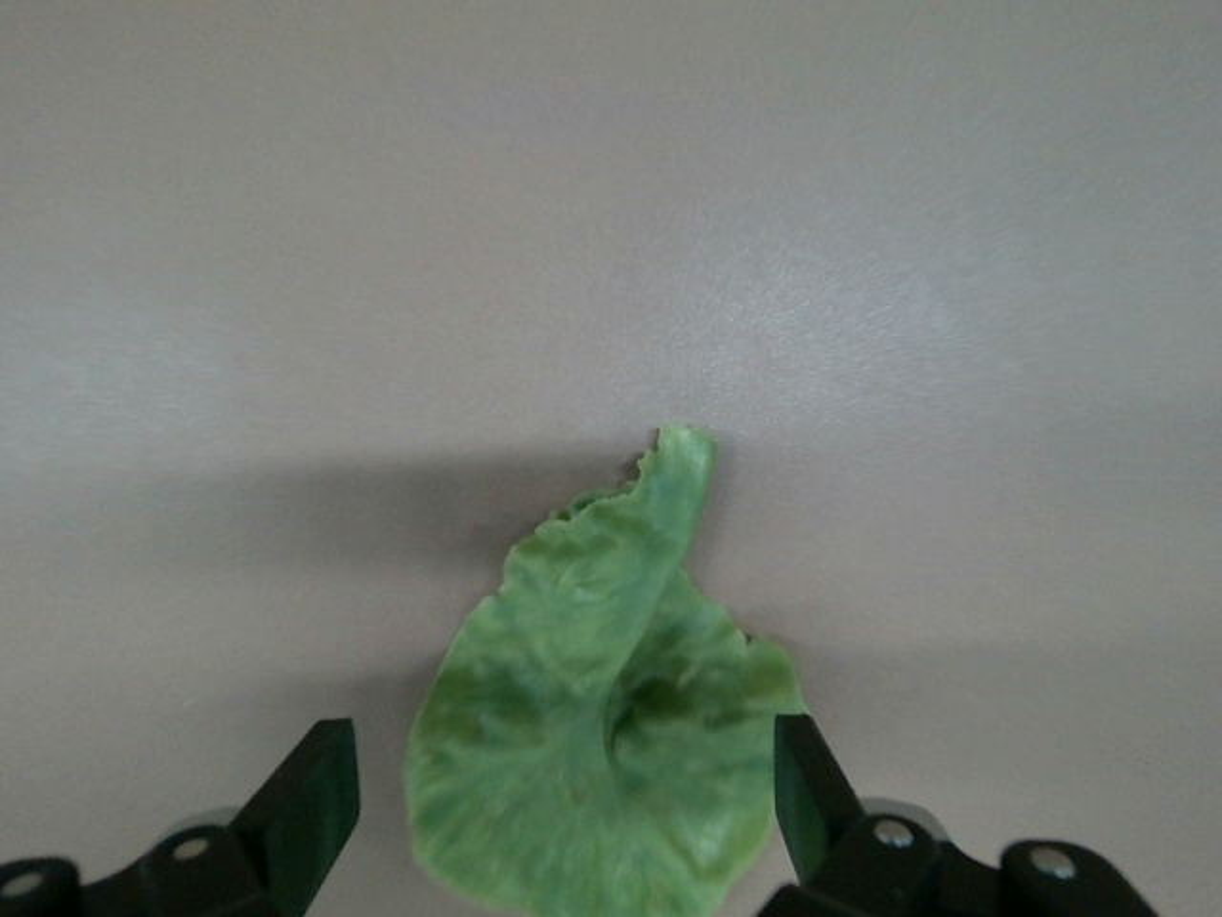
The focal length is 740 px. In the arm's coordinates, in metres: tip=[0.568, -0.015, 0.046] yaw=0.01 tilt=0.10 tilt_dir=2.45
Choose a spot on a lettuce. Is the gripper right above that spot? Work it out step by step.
Lettuce: at (602, 747)
Spot straight below the gripper: (581, 687)
Offset right in the image ≈ 0.005 m
Offset up in the image ≈ -0.016 m
Image right, in the arm's axes = (cos(yaw), sin(yaw)) = (cos(0.01), sin(0.01)) = (1.000, 0.010)
Image up, in the arm's axes = (-sin(yaw), cos(yaw)) = (-0.010, 1.000)
Move = offset right × image right + offset up × image up = 0.005 × (1.000, 0.010) + (-0.016) × (-0.010, 1.000) = (0.005, -0.016) m
Goal = tip + move = (0.568, -0.015) + (0.005, -0.016) = (0.573, -0.031) m
Distance to move = √(0.005² + (-0.016)²) = 0.017 m
Lined up (within 0.02 m)? 0.017 < 0.02, so yes
